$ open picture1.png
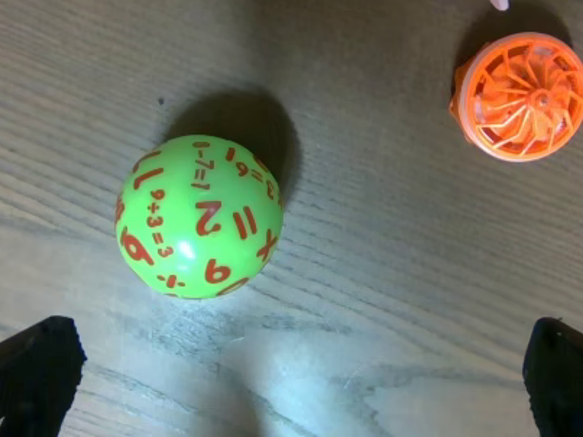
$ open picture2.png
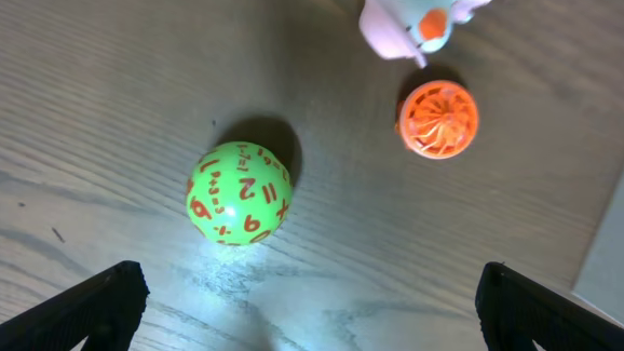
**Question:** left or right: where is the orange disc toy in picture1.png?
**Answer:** Right.

